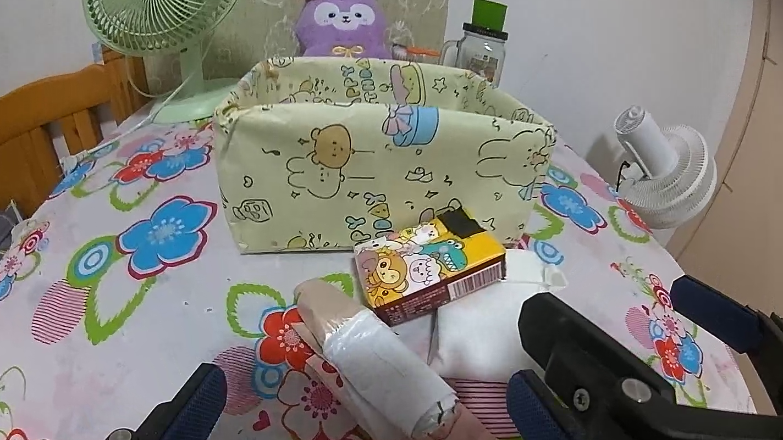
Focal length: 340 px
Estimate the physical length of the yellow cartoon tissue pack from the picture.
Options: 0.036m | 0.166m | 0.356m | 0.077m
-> 0.077m
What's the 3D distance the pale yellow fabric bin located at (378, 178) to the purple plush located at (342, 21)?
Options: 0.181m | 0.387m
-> 0.387m
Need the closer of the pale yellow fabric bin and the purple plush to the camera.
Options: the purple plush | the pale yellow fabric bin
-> the pale yellow fabric bin
